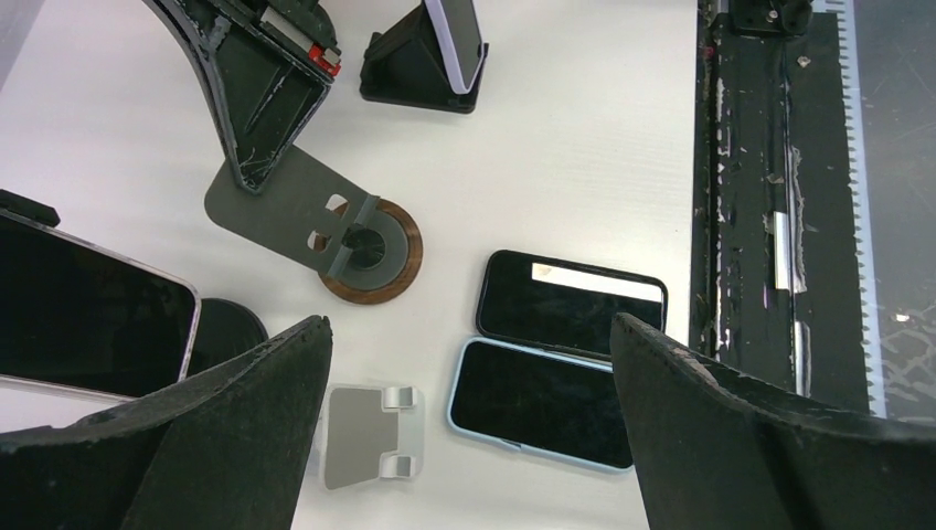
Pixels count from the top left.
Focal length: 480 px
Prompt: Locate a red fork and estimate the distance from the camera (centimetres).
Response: I can't find the red fork in this picture.

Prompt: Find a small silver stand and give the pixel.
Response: <364, 451>

